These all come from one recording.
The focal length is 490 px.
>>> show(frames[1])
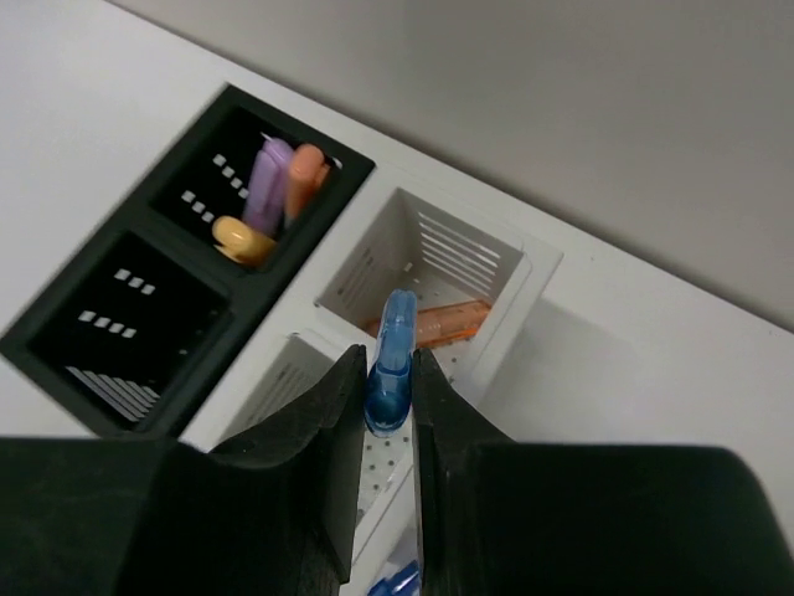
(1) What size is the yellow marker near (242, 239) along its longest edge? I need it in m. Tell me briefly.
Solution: Roughly 0.029 m.
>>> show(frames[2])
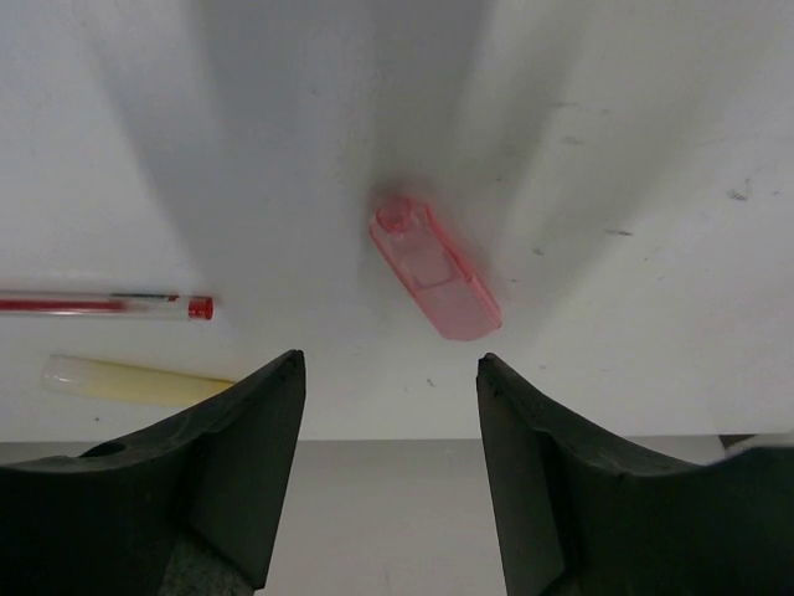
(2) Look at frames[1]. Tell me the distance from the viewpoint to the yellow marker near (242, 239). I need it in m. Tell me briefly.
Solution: 0.240 m from the camera.
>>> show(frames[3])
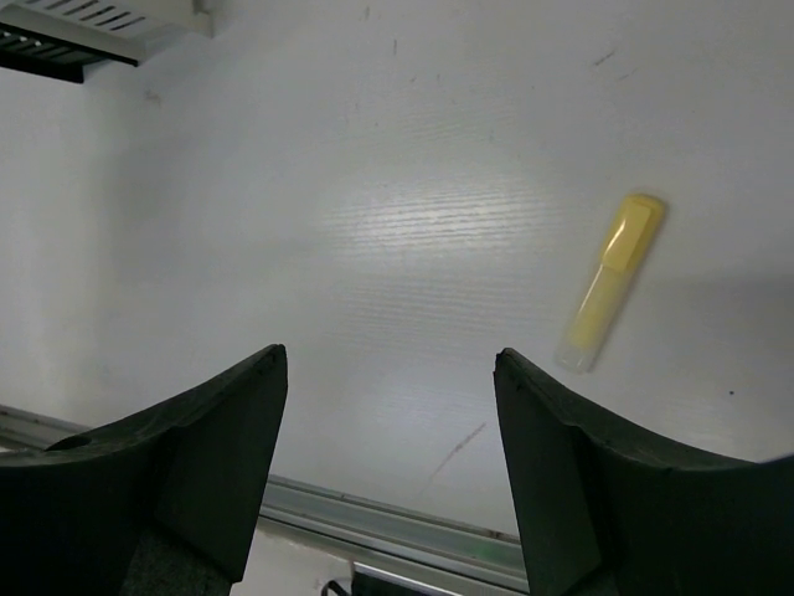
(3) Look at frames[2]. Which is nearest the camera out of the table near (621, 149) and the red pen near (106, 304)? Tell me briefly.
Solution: The table, by the look of it.
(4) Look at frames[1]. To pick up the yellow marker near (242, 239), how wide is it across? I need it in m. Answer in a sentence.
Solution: It measures about 0.018 m.
